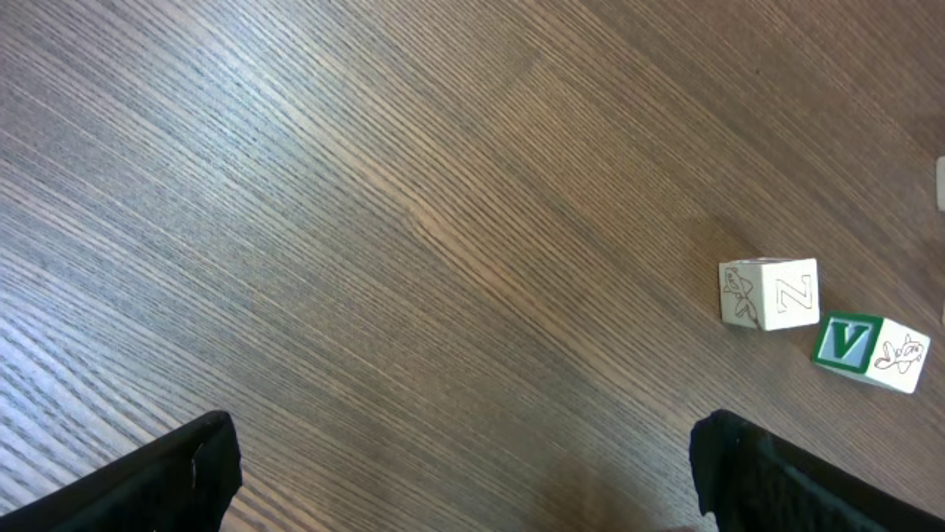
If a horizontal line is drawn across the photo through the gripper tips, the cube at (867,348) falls above it.
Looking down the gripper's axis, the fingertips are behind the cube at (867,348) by 11.5 cm.
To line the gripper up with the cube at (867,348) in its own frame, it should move 18.7 cm to the right and 6.2 cm down.
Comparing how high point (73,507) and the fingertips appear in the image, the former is lower.
